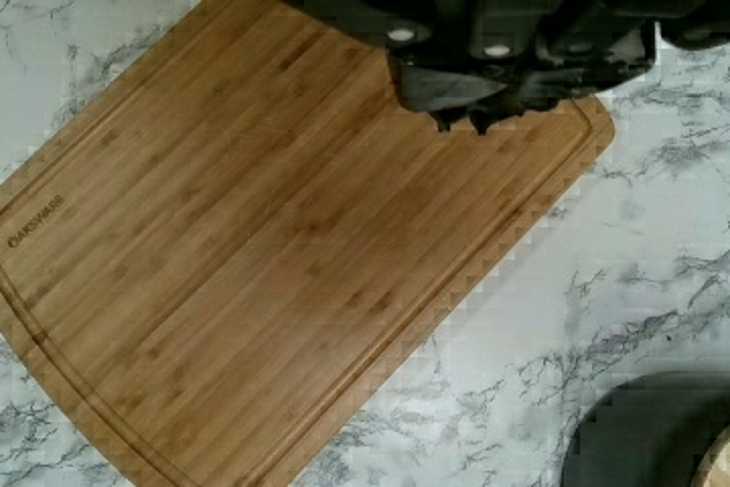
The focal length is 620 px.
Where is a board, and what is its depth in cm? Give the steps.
Position in the image: (250, 274)
Opposite edges: (128, 69), (419, 343)
Size in pixels = sqrt((419 - 128)^2 + (343 - 69)^2) = 400 px
Real size: about 29.6 cm
Depth = focal length * real size / size in pixels = 620 * 29.6 / 400 = 45.9 cm
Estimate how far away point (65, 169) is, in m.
0.46
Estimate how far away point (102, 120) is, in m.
0.47
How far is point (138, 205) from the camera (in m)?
0.45
